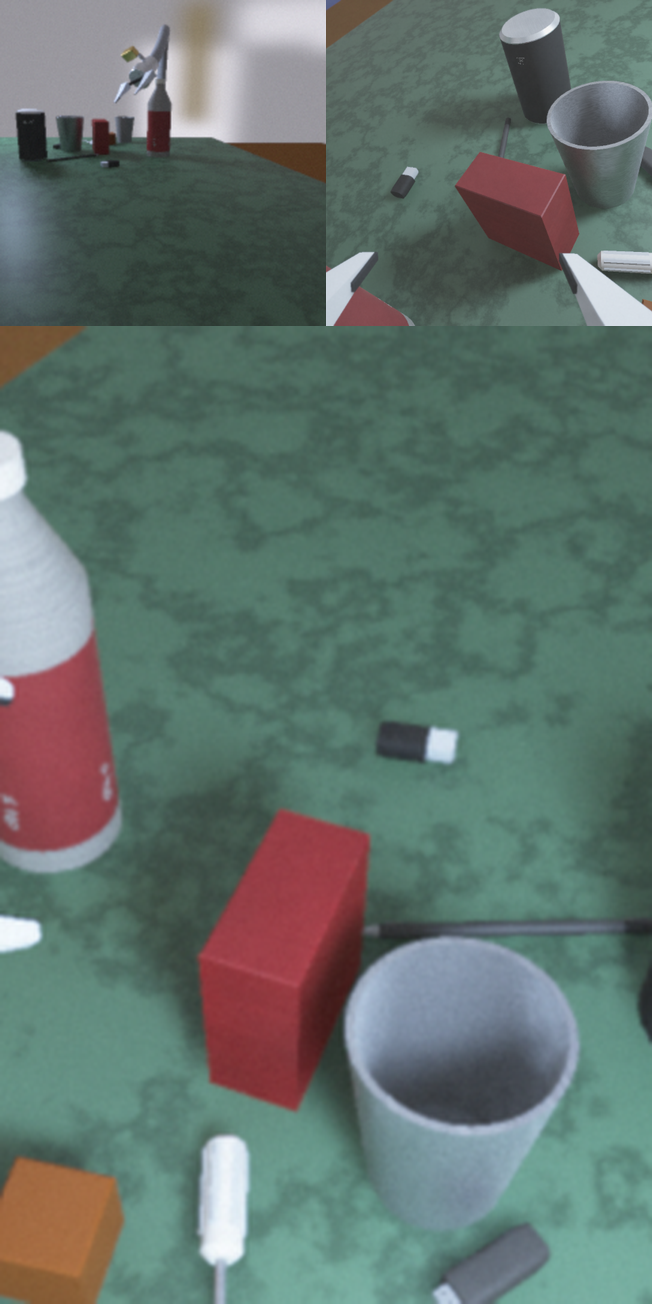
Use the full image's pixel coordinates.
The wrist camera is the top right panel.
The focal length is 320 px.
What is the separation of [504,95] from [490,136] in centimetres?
8.5

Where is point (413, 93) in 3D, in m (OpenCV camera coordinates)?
(-0.134, -0.123, 0.572)

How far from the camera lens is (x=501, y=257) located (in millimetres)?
312

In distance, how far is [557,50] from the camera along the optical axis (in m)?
0.344

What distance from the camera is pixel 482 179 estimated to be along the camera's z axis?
0.261m

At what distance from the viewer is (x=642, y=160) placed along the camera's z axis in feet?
1.044

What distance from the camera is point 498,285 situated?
0.295m

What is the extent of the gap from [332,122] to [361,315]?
463 mm

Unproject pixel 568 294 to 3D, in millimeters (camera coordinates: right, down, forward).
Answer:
(67, 110, 271)

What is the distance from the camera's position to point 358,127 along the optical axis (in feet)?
1.820

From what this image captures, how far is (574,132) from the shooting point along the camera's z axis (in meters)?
0.310

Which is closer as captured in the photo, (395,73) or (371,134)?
(371,134)

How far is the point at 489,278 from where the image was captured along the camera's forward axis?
0.990 ft

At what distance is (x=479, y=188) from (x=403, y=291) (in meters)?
0.149

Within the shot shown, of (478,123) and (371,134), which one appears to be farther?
(371,134)

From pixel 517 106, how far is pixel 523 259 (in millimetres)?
229

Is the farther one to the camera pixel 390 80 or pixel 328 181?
pixel 390 80

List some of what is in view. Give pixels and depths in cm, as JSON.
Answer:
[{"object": "can", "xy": [536, 60], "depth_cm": 34.2}, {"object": "box", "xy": [521, 207], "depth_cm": 23.1}, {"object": "cup", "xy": [602, 125], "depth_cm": 31.0}, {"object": "screwdriver", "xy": [639, 262], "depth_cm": 25.4}]
